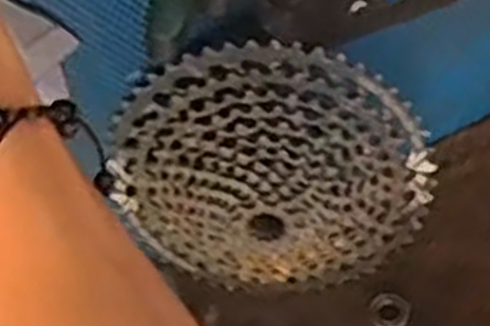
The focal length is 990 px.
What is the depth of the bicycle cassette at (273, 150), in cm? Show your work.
Edges: (107, 165), (436, 165)
True span ≈ 19.8 cm
Span in the image = 436 - 107 = 329 px
Distance = focal length × true span / span in the image = 990 × 19.8 / 329 = 59.6 cm
